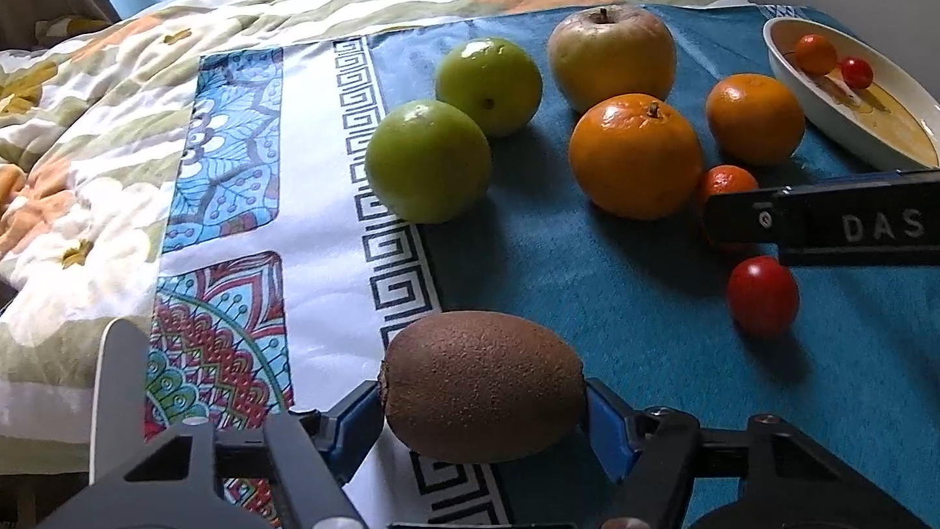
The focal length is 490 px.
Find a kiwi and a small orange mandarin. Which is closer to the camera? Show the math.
Kiwi: pixel (474, 385), depth ≈ 13.0 cm
Small orange mandarin: pixel (637, 163), depth ≈ 19.1 cm
Depths: 13.0 < 19.1
Answer: kiwi
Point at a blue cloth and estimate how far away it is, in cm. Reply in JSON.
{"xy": [876, 373], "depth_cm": 16.8}
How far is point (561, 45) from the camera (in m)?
0.236
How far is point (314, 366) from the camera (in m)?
0.178
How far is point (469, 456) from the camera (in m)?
0.133
